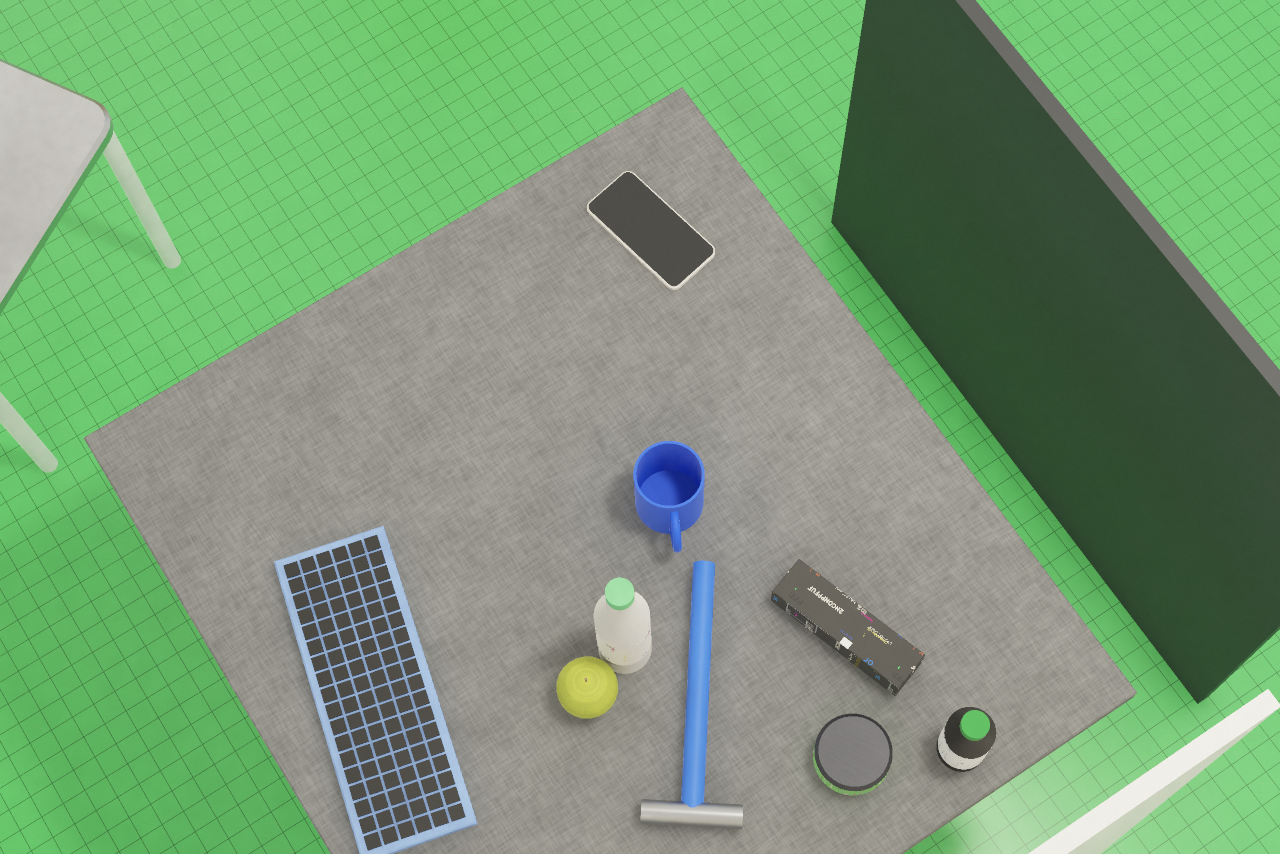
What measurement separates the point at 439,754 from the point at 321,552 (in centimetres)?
27.2

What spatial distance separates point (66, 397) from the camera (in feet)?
10.69

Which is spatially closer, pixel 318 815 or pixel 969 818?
pixel 318 815

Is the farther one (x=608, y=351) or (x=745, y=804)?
(x=608, y=351)

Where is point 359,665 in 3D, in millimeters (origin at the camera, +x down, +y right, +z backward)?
(265, -312, -2329)

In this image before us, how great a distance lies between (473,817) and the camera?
2.27 m

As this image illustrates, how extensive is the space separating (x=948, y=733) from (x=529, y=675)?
1.538ft

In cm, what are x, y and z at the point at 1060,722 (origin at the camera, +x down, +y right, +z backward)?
(32.6, 46.4, -231.0)

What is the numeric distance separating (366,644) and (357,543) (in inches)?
4.68

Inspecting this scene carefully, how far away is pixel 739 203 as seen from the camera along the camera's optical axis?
2.54 m

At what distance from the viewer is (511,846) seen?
89.50 inches

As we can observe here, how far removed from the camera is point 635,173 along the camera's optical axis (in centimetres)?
255.3

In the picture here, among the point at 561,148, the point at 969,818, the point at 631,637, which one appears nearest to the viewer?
the point at 631,637

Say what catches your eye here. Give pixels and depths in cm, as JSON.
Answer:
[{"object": "bottle", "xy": [966, 739], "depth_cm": 220.0}, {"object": "phone", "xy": [651, 230], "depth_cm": 251.7}]

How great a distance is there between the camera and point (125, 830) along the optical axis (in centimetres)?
302.4

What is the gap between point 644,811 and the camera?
88.88 inches

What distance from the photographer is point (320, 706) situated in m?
2.32

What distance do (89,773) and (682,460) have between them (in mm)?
1185
